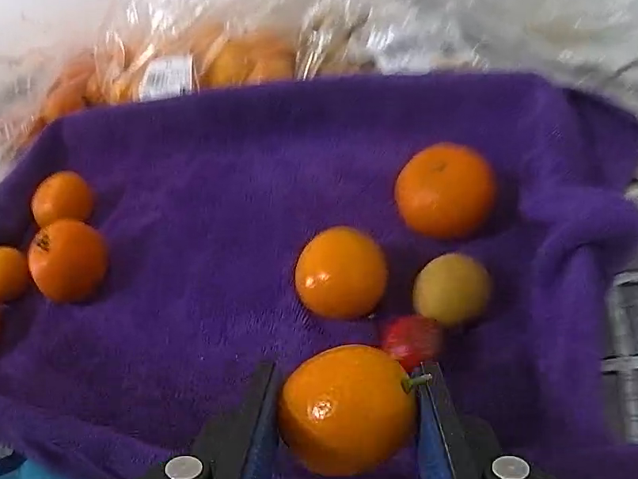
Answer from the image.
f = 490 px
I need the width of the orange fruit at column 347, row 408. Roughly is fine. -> Around 3 cm across.
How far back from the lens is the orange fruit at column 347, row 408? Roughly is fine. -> Maybe 10 cm.
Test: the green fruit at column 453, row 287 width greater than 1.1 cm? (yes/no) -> Yes
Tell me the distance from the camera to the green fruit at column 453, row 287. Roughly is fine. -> The camera is 16 cm from the green fruit at column 453, row 287.
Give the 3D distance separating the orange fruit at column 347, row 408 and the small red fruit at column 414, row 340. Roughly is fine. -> It's about 6 cm.
